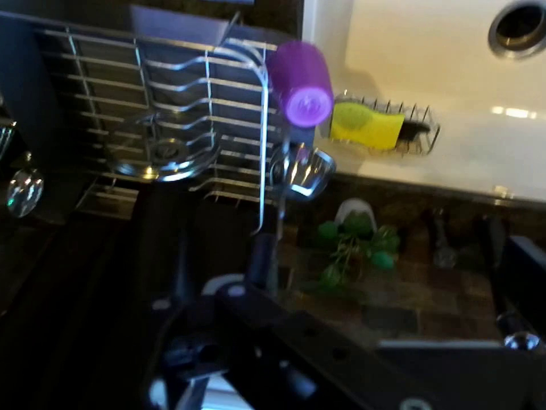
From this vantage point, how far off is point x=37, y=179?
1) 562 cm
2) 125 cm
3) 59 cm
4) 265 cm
3

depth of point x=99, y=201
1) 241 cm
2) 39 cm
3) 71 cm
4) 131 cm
3

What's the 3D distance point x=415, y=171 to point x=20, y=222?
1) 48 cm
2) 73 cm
2

